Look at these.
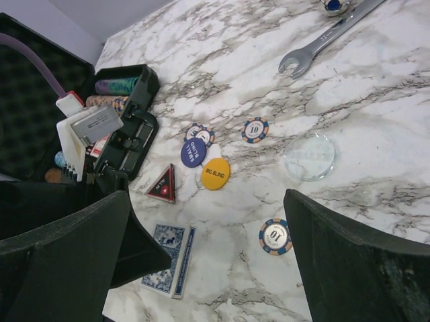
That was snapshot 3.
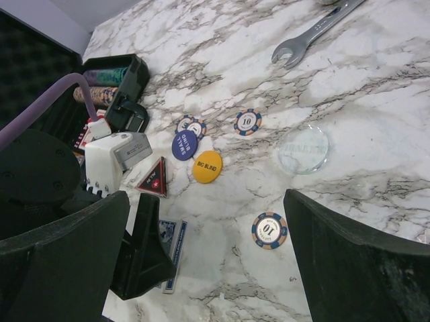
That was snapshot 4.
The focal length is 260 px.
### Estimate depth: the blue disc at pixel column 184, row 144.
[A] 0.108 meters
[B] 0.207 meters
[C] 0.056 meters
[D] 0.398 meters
D

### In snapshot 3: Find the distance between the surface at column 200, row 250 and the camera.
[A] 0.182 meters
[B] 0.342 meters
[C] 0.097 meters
B

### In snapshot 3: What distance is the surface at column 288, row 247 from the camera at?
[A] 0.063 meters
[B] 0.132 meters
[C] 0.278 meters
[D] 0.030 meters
C

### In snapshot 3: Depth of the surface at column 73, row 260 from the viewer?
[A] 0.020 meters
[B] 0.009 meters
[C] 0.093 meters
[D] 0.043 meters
C

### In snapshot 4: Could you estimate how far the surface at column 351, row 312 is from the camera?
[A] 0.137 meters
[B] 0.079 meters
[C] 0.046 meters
B

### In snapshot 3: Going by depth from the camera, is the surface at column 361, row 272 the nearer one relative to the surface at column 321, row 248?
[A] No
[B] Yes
B

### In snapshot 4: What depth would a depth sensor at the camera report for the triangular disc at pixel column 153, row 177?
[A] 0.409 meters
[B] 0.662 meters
A

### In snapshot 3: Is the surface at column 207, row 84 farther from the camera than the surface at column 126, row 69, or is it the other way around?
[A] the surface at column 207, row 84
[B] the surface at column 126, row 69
B

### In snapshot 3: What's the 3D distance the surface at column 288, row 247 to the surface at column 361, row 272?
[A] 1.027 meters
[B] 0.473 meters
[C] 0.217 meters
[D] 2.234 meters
C

